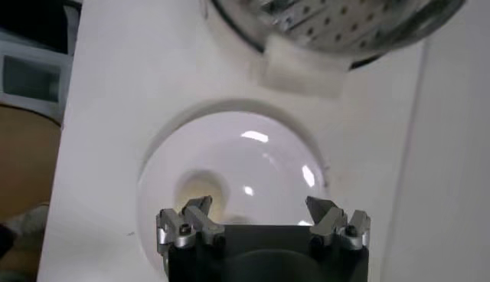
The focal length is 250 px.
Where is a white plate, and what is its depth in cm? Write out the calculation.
Location: (233, 157)
Endpoints: (137, 208), (311, 152)
Size in pixels = √((311 − 137)² + (208 − 152)²) = 183 px
Physical size ≈ 29.3 cm
Distance = focal length × physical size / size in pixels = 250 × 29.3 / 183 = 40.0 cm
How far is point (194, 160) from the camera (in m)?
0.40
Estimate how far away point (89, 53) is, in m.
0.38
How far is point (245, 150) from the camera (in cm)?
41.4
